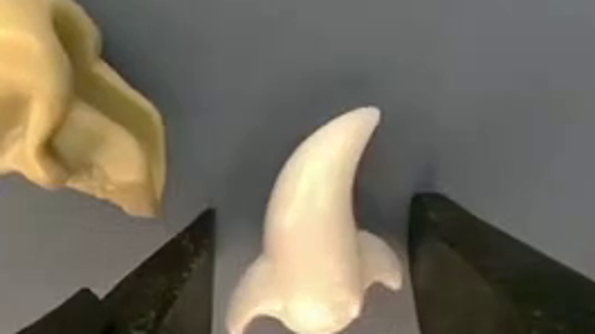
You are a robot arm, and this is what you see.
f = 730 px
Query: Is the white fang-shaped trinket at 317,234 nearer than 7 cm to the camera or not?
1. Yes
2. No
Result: 2.
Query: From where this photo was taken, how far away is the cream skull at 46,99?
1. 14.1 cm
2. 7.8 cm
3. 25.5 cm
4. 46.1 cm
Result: 2.
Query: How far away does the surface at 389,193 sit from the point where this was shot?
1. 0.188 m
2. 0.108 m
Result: 2.
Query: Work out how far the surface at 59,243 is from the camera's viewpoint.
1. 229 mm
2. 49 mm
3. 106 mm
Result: 3.
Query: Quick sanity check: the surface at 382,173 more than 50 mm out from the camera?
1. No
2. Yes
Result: 2.
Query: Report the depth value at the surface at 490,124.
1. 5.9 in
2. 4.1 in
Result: 2.
